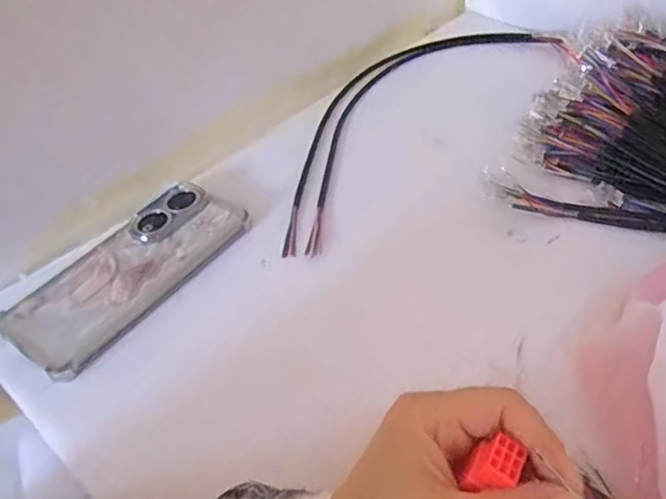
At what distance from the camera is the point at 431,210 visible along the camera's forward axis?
1.504ft

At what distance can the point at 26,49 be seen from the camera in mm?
360

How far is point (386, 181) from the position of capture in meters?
0.484

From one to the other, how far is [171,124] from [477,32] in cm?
32.8

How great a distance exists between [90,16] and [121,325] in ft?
0.637

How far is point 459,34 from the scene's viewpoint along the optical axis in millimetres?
623

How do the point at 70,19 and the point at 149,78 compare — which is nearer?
the point at 70,19

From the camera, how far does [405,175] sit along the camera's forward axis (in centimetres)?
48.7

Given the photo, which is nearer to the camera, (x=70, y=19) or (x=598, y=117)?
(x=70, y=19)

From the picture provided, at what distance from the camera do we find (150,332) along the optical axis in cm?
42.2

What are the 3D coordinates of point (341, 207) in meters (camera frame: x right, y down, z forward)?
(0.008, -0.033, 0.474)

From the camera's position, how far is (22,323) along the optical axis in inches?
16.95

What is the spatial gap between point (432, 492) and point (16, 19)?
30.9cm

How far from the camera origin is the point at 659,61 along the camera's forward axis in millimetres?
457

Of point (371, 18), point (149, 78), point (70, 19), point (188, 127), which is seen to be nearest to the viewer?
point (70, 19)

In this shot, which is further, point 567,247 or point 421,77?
point 421,77

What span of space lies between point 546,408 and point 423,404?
0.443 feet

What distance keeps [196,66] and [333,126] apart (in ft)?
0.408

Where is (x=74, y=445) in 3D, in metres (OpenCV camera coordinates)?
(-0.146, 0.112, 0.384)

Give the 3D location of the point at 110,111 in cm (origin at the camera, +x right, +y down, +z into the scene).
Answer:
(-15.6, -9.9, 45.8)

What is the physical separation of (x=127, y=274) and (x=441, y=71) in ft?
1.096

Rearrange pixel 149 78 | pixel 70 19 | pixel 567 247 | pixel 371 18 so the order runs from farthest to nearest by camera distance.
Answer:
pixel 371 18, pixel 149 78, pixel 567 247, pixel 70 19

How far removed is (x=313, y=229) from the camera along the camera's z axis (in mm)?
462
